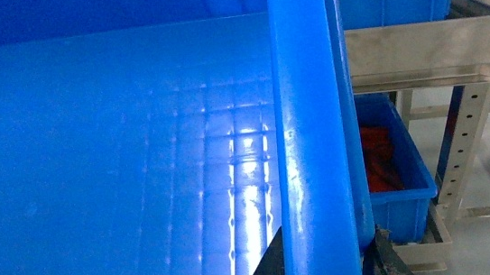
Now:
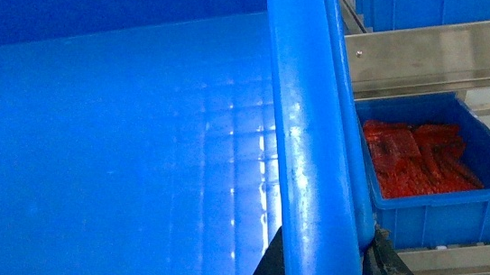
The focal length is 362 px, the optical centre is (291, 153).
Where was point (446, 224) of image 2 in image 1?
hidden
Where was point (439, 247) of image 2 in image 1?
hidden
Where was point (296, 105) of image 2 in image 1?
moved
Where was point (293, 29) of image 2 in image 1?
moved
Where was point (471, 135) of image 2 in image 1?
[394, 138]
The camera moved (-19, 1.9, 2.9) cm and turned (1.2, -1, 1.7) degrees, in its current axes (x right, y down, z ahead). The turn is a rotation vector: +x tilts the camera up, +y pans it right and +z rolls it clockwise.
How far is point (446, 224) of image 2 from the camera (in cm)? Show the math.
Same point in image 1: hidden, so can't triangulate
Estimated depth: about 84.7 cm
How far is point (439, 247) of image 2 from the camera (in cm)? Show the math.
Same point in image 1: hidden, so can't triangulate
Estimated depth: about 89.0 cm
